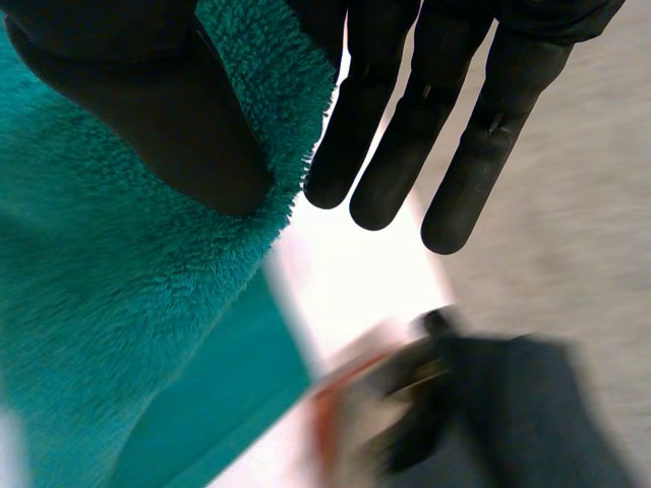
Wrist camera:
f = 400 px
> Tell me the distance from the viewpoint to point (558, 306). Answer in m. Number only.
0.562
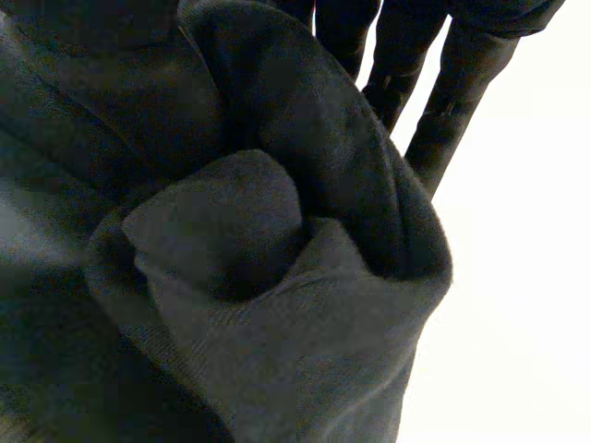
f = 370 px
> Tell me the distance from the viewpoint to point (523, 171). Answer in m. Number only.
0.521
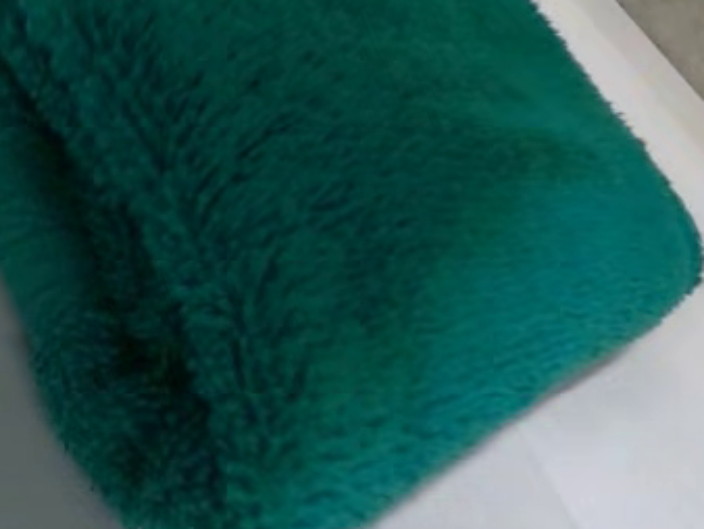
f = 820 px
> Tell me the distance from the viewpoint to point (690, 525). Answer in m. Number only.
0.222
